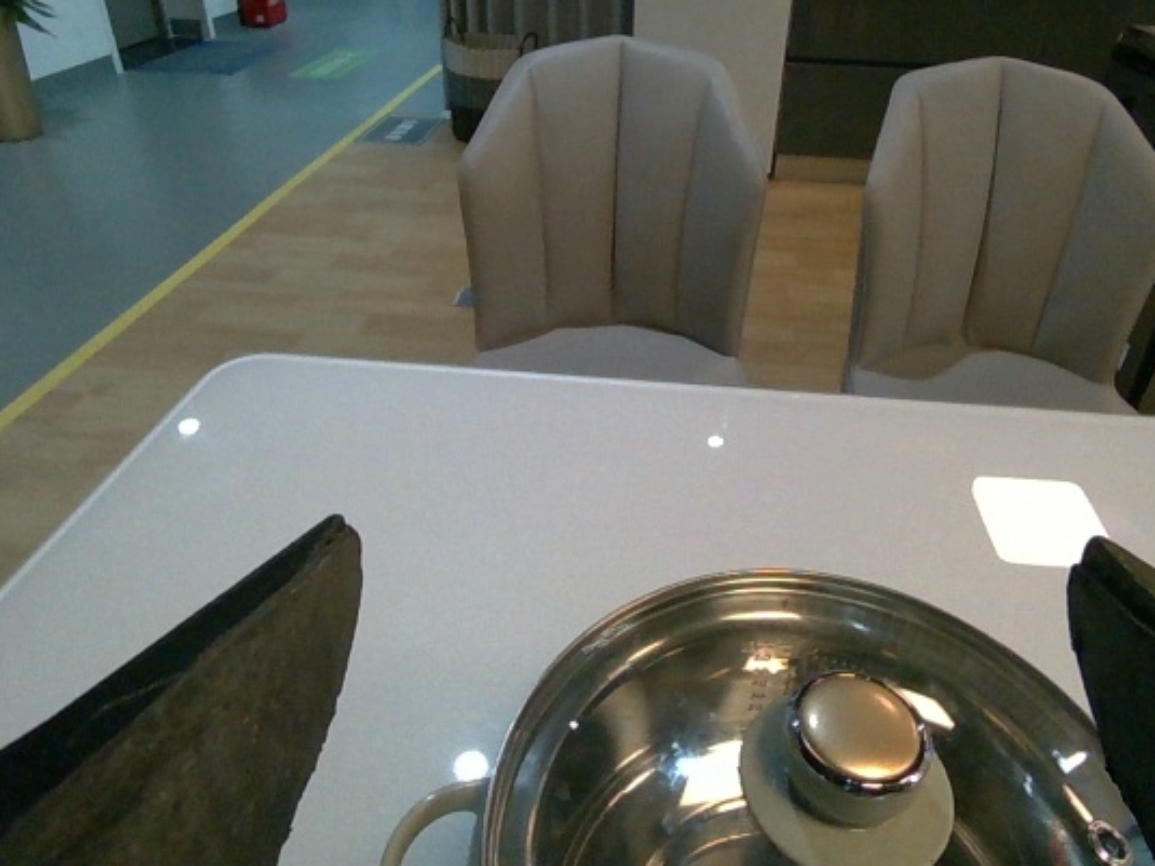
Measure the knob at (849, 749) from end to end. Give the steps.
True span ≈ 4.4 cm
Edge pixels: (806, 802), (896, 694)
Span in the image = √((896 - 806)² + (802 - 694)²) = 141 px
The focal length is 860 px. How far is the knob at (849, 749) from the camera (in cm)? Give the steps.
Distance from the camera = focal length × true span / span in the image = 860 × 4.4 / 141 = 26.8 cm
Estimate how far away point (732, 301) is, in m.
1.400
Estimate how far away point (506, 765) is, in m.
0.309
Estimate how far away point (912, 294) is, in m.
1.427
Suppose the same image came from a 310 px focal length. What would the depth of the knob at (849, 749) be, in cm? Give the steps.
Distance from the camera = focal length × true span / span in the image = 310 × 4.4 / 141 = 9.7 cm
